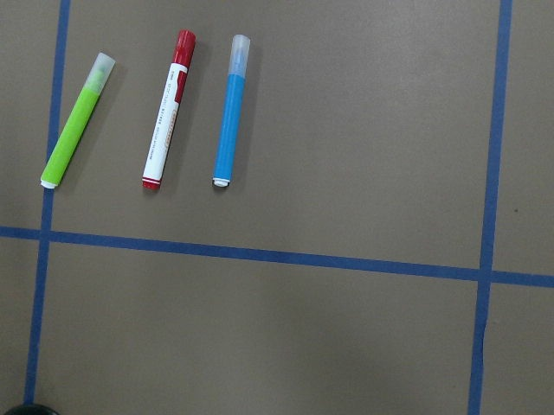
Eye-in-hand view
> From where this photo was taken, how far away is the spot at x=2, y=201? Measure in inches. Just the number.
14.9
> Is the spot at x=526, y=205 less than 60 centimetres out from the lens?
yes
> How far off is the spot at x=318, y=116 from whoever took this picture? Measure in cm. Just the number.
35.3
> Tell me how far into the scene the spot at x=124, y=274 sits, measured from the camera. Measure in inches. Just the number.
14.3
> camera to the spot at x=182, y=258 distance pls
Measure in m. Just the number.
0.359
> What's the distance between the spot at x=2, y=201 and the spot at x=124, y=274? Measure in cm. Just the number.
13.9
